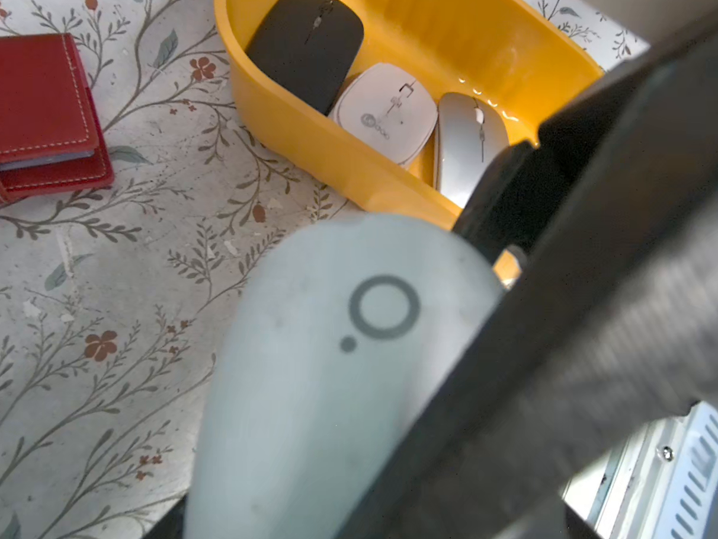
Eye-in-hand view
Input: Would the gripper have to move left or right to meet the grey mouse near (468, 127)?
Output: Hmm, right.
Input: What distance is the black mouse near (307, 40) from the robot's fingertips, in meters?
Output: approx 0.241 meters
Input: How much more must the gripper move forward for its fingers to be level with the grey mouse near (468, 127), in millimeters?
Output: Approximately 220 millimeters.
